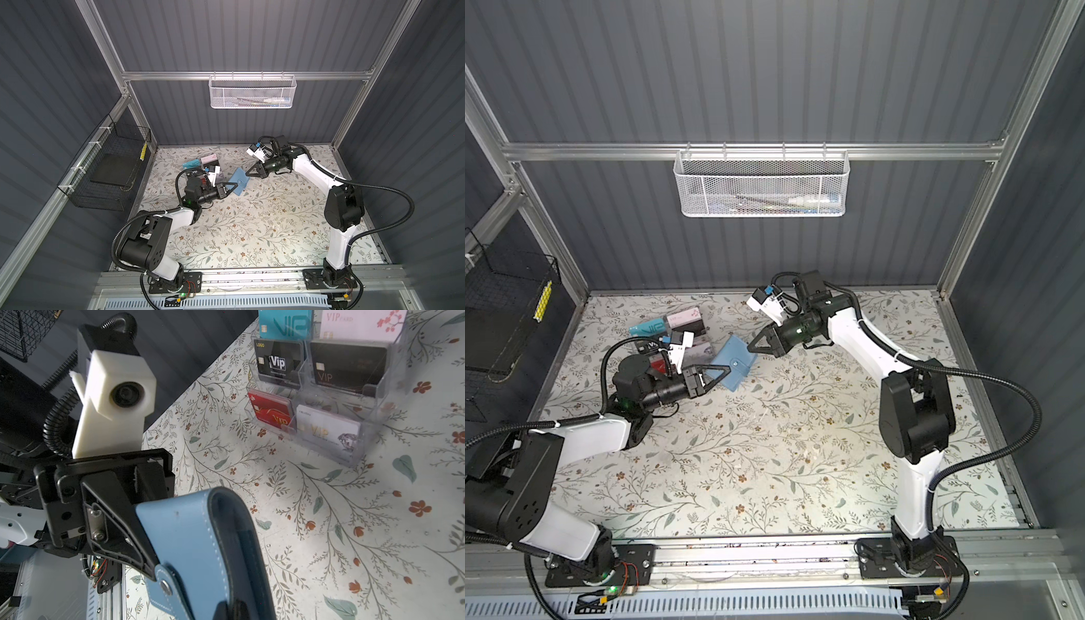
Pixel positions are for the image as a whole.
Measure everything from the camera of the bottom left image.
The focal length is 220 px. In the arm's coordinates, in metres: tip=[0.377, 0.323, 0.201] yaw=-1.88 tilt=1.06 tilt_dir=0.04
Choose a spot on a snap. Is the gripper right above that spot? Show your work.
Snap: pixel (165, 585)
Going straight down, the gripper lands at: (323, 612)
Gap right in the picture ≈ -0.052 m
Gap up in the picture ≈ 0.015 m
Picture right, in the arm's axes = (cos(yaw), sin(yaw)) = (cos(-1.88), sin(-1.88)) = (-0.304, -0.953)
Picture up, in the arm's axes = (-sin(yaw), cos(yaw)) = (0.953, -0.304)
Move = gap right × picture right + gap up × picture up = -0.052 × (-0.304, -0.953) + 0.015 × (0.953, -0.304) = (0.030, 0.045) m
Target = tip + move = (0.377, 0.323) + (0.030, 0.045) = (0.407, 0.368) m
Length of the move = √(0.030² + 0.045²) = 0.054 m
Lined up (within 0.02 m)? 0.054 ≥ 0.02, so no
